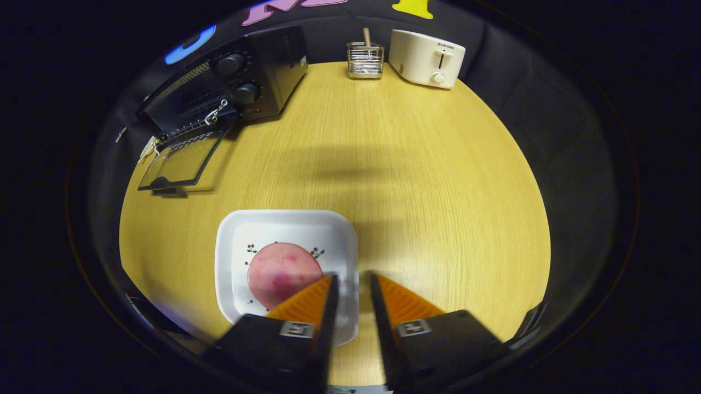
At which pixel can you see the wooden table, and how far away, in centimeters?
[416,181], 20.0 centimeters

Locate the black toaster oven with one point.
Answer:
(241, 81)

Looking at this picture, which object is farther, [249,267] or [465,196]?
[465,196]

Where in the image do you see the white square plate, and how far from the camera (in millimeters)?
(284, 224), 181 millimeters

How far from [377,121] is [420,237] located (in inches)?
7.69

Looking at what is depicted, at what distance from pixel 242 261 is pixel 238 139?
0.225 metres

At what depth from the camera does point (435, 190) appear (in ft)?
0.641

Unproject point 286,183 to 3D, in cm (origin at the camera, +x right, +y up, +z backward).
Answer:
(-8.2, 2.9, -20.3)

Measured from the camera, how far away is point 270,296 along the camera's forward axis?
0.488 ft

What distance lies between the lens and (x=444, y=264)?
163mm

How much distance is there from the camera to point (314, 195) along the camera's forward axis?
0.642ft

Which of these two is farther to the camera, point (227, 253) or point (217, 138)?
point (217, 138)

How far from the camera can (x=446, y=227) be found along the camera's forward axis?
0.178 meters

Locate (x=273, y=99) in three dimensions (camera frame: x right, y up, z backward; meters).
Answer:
(-0.122, 0.178, -0.201)

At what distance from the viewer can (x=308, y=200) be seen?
0.193 meters

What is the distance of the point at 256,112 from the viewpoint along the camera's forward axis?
21.9 cm

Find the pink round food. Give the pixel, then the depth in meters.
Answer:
(279, 270), 0.160 meters

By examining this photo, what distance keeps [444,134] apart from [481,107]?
0.687ft

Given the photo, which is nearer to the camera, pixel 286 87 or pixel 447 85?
pixel 286 87

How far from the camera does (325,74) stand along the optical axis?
323 millimetres

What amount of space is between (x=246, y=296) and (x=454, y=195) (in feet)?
0.918
